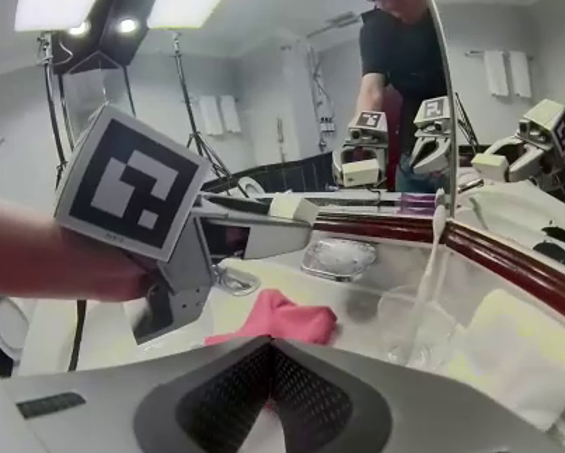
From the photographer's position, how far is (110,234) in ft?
0.28

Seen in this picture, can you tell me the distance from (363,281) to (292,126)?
6.152 ft

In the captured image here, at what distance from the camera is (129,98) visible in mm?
1228

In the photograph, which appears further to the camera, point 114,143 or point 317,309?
point 317,309

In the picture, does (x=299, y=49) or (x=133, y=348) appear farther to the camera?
(x=299, y=49)

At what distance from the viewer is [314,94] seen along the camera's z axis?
208.4 cm

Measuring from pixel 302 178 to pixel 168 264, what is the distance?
2042 millimetres

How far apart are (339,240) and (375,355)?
6.82 inches

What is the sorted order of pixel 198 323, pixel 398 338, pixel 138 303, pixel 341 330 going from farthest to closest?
pixel 198 323, pixel 341 330, pixel 398 338, pixel 138 303

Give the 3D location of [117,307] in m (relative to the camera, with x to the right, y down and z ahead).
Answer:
(-0.433, 0.214, 0.443)

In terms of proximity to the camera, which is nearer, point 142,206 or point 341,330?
point 142,206

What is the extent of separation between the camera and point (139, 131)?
8.4 cm

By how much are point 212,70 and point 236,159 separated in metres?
0.92

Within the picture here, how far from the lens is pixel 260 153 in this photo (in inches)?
87.14

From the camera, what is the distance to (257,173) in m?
2.25

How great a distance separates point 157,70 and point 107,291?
200.7 centimetres

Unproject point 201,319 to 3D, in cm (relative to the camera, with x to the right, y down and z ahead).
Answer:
(-14.6, 16.7, 34.6)

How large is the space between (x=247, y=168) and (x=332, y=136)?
1070 mm

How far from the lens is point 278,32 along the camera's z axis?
1551 millimetres

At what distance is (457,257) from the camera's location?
0.21m

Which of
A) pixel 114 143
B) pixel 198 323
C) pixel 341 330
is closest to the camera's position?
pixel 114 143

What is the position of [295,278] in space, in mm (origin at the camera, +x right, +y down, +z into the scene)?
(25, 103, 411)

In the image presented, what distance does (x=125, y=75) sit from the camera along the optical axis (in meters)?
1.15
